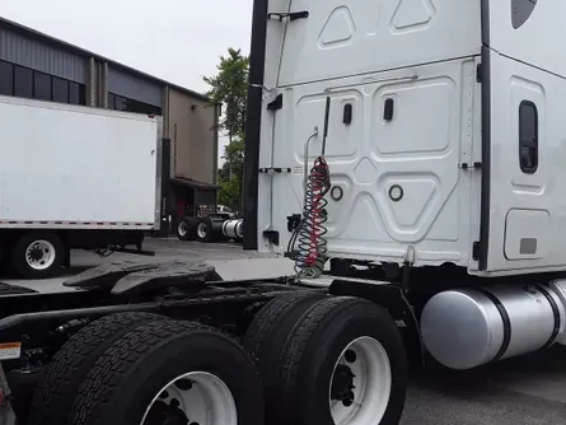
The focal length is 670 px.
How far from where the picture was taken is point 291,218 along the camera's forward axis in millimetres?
6097

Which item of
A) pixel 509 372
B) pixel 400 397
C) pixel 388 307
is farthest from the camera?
pixel 509 372

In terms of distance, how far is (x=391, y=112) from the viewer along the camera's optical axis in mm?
5586

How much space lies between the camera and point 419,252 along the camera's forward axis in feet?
17.5

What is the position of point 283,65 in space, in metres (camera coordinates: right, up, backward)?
(0.00, 1.38, -6.31)

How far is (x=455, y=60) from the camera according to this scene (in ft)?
17.1

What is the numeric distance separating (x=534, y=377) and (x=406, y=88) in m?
3.01

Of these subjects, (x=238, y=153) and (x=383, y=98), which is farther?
(x=238, y=153)

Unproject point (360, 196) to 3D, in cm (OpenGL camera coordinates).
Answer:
(66, 14, -574)

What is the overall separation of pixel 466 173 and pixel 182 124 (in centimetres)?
3155

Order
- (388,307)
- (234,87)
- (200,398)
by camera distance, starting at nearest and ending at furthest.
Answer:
(200,398) < (388,307) < (234,87)

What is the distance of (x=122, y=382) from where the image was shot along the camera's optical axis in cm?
269

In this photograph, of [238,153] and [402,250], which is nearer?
[402,250]

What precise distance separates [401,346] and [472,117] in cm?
193

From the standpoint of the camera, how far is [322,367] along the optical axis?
11.9ft

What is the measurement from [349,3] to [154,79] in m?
28.2

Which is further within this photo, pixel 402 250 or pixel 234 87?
pixel 234 87

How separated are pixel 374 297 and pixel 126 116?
35.9ft

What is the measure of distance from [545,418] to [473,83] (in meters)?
2.55

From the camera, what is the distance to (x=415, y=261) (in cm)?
534

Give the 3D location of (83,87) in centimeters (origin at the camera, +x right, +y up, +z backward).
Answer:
(-871, 546, -2904)

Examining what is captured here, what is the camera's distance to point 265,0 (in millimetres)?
6187

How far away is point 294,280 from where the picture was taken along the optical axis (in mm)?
5373
